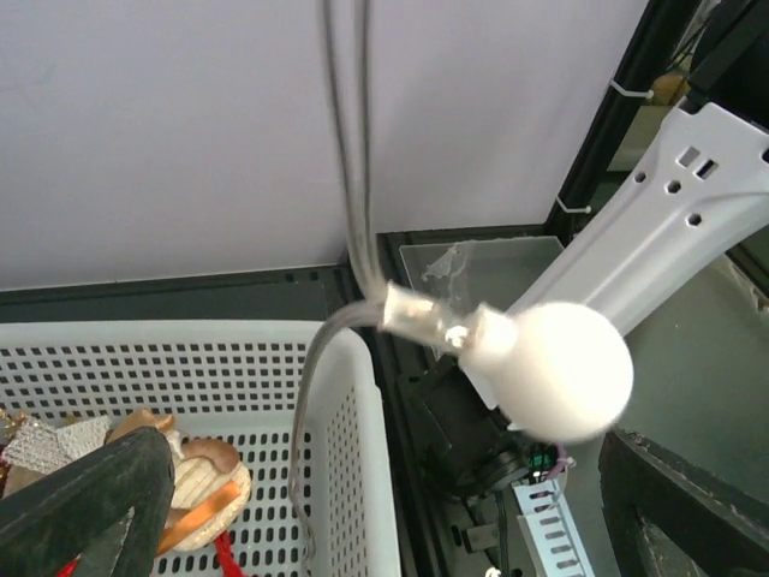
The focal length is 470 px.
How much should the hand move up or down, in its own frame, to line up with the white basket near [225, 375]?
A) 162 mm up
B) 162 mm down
B
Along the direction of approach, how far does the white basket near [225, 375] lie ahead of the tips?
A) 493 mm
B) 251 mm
B
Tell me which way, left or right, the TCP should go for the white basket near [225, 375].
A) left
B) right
A
